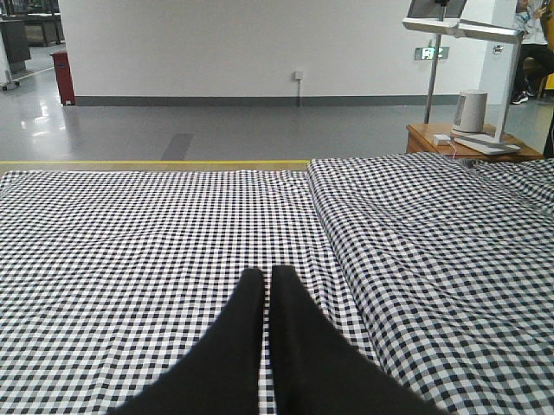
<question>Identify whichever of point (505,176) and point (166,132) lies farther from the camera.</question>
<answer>point (166,132)</answer>
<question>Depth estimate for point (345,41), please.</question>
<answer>around 4.24m</answer>
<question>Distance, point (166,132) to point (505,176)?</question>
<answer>around 2.84m</answer>
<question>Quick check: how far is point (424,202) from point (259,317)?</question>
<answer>around 1.05m</answer>
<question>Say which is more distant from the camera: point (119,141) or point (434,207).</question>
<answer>point (119,141)</answer>
